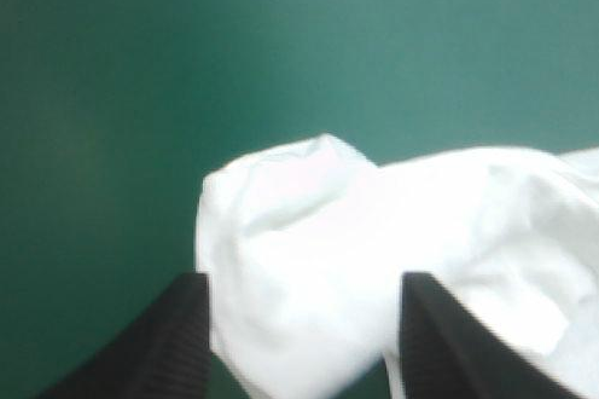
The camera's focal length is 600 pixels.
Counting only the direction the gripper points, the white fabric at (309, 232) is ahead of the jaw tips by 122 mm.
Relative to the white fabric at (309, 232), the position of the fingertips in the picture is lower.
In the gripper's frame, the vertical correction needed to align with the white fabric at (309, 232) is 46 mm down.
